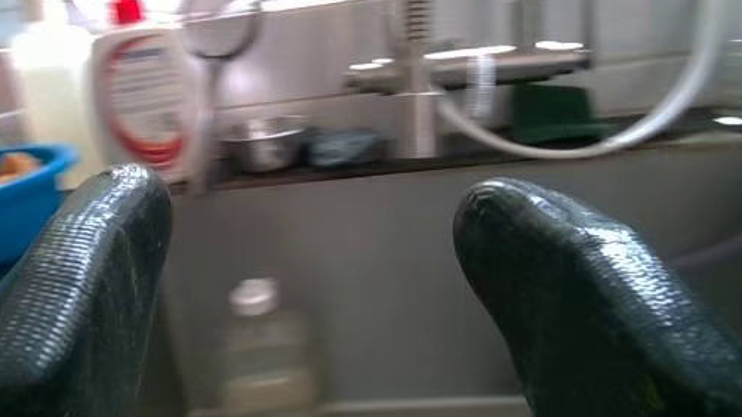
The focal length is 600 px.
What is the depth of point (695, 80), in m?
0.447
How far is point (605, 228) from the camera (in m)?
0.071
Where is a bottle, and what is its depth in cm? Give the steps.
Pixel: (271, 397)
Opposite edges: (224, 384), (316, 379)
Apparent size = sqrt((316 - 224)^2 + (384 - 379)^2) = 92 px
Physical size ≈ 7.3 cm
Depth = focal length * physical size / apparent size = 600 * 7.3 / 92 = 47.6 cm
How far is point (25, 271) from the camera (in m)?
0.063
